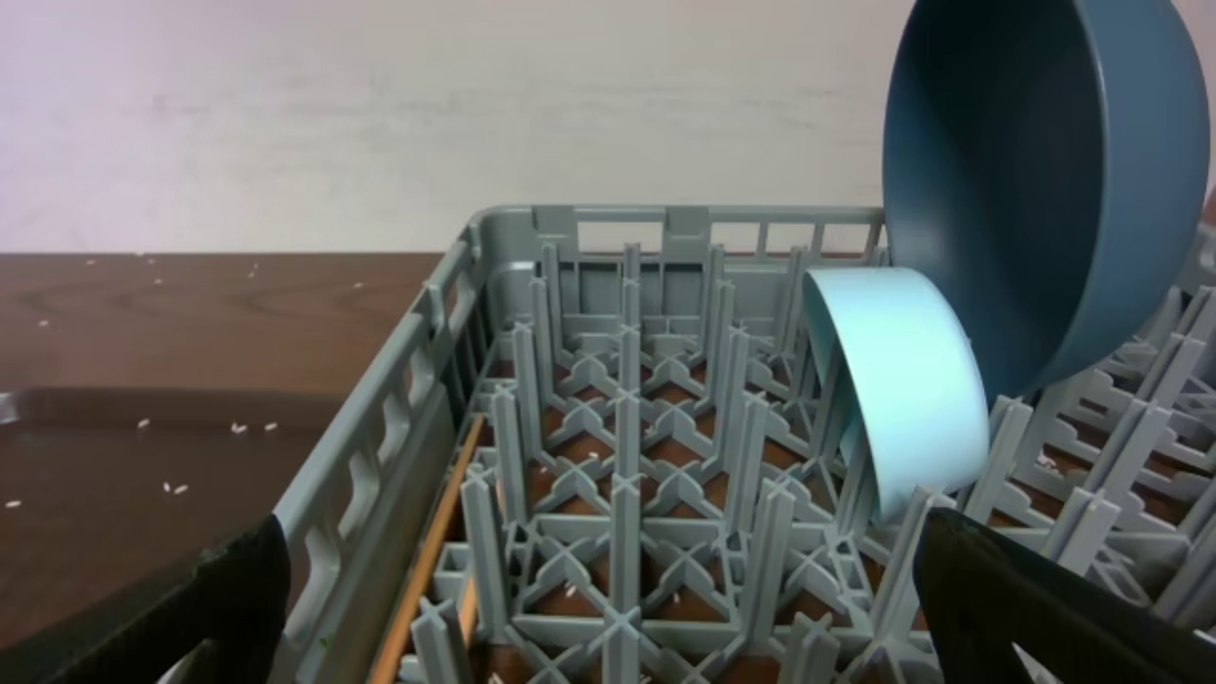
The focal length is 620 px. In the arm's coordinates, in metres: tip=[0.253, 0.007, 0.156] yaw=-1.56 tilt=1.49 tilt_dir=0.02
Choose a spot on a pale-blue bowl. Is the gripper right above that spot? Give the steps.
Pale-blue bowl: pixel (903, 398)
Going straight down, the gripper lands: below the image
Offset right in the image ≈ 0.107 m
Offset up in the image ≈ 0.122 m
Image right, in the arm's axes = (cos(yaw), sin(yaw)) = (cos(-1.56), sin(-1.56)) = (0.011, -1.000)
Image up, in the arm's axes = (-sin(yaw), cos(yaw)) = (1.000, 0.011)
Move = offset right × image right + offset up × image up = 0.107 × (0.011, -1.000) + 0.122 × (1.000, 0.011) = (0.123, -0.106) m
Target = tip + move = (0.253, 0.007) + (0.123, -0.106) = (0.376, -0.099) m
Length of the move = √(0.123² + (-0.106)²) = 0.162 m
Lined up (within 0.02 m)? 0.162 ≥ 0.02, so no
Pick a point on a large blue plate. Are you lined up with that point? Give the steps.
Large blue plate: pixel (1055, 171)
Going straight down, the gripper lands: below the image
Offset right in the image ≈ 0.210 m
Offset up in the image ≈ 0.226 m
Image right, in the arm's axes = (cos(yaw), sin(yaw)) = (cos(-1.56), sin(-1.56)) = (0.011, -1.000)
Image up, in the arm's axes = (-sin(yaw), cos(yaw)) = (1.000, 0.011)
Move = offset right × image right + offset up × image up = 0.210 × (0.011, -1.000) + 0.226 × (1.000, 0.011) = (0.228, -0.208) m
Target = tip + move = (0.253, 0.007) + (0.228, -0.208) = (0.481, -0.201) m
Length of the move = √(0.228² + (-0.208)²) = 0.309 m
Lined up (within 0.02 m)? 0.309 ≥ 0.02, so no
